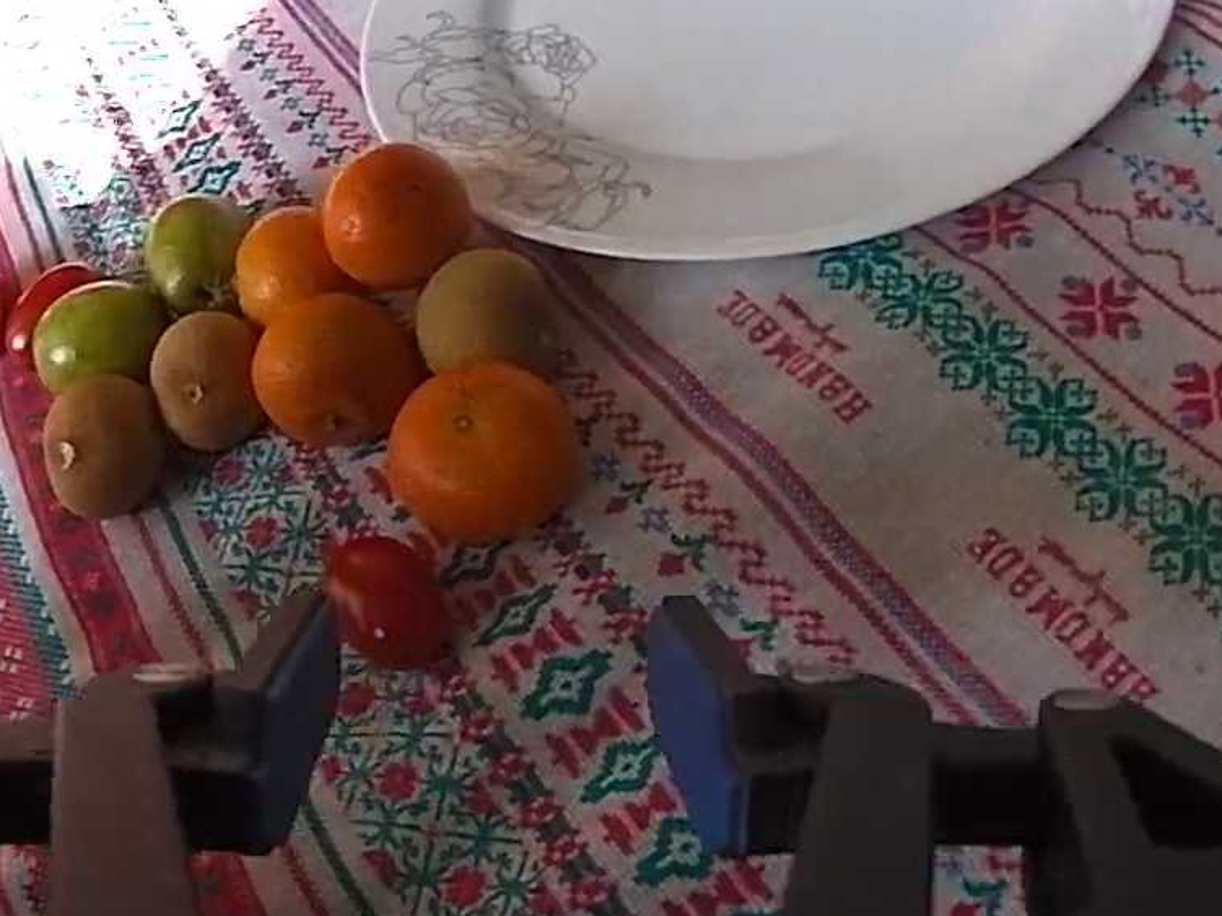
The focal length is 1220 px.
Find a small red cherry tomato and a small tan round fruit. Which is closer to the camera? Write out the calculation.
Small red cherry tomato: pixel (383, 589), depth: about 20.3 cm
Small tan round fruit: pixel (101, 435), depth: about 23.9 cm
Comparison: 20.3 < 23.9
Answer: small red cherry tomato
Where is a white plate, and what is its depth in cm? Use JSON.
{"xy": [798, 2], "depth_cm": 27.5}
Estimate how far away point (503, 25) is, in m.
0.304
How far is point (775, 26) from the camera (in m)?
0.273
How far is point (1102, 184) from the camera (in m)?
0.216
